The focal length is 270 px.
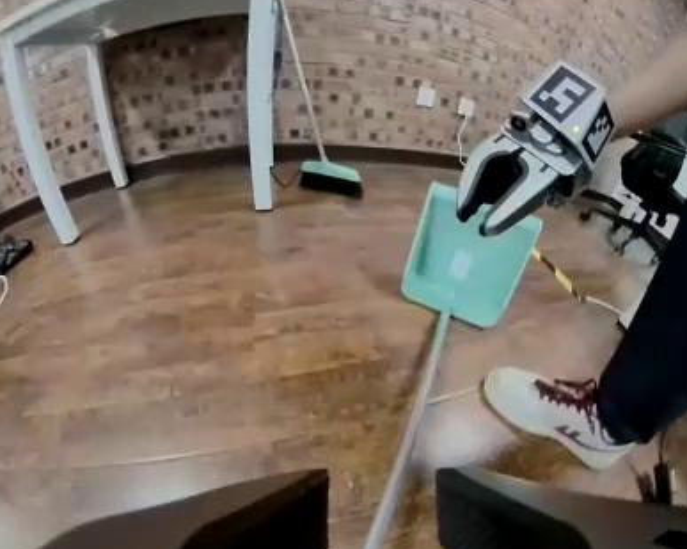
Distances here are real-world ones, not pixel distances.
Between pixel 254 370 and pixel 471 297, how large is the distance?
476mm

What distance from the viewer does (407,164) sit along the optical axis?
1473 millimetres

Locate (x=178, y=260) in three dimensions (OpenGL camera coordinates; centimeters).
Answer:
(-42.7, 5.2, -65.7)

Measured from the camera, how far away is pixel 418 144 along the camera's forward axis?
1.415 meters

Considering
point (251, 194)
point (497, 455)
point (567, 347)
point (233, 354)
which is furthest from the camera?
point (251, 194)

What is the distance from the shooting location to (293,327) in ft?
1.618

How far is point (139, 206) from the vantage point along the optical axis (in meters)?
0.923

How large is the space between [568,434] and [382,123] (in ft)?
4.767

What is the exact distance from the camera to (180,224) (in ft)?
2.636

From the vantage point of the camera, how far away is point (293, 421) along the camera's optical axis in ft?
1.133

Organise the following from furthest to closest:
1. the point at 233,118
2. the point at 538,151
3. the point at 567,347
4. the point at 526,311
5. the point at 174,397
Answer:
the point at 233,118 > the point at 526,311 > the point at 567,347 > the point at 174,397 > the point at 538,151

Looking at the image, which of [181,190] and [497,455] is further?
[181,190]

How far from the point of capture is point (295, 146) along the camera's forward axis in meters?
1.300

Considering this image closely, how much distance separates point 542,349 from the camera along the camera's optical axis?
19.19 inches

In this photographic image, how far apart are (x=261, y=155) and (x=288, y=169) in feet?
1.561

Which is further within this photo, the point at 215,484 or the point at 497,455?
the point at 497,455

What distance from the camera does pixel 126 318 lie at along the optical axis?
19.33 inches

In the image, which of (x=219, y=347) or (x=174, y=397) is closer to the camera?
(x=174, y=397)

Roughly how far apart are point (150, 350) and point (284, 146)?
3.735ft

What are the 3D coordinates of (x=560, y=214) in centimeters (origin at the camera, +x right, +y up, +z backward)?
(119.9, 40.7, -126.7)

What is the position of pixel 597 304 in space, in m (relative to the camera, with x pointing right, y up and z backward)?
(0.806, -0.051, -0.642)

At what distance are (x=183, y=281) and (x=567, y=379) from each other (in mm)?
884

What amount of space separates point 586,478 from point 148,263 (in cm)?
106.9
